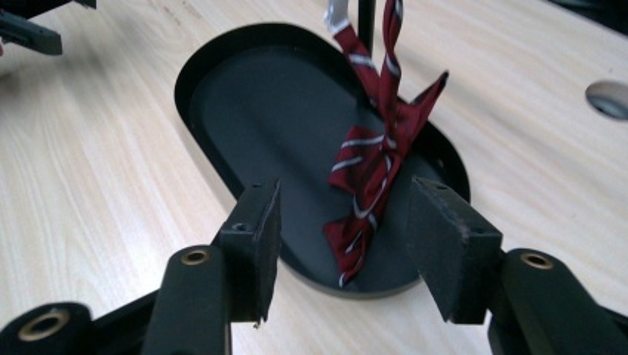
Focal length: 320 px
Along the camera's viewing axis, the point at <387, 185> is 7 in out.
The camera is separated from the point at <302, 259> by 9 in.
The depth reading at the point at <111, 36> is 16 in.
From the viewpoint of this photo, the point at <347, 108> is 12 in away.
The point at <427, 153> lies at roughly 11 in from the camera.
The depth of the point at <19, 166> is 12 in.
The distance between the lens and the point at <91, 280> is 10 in.
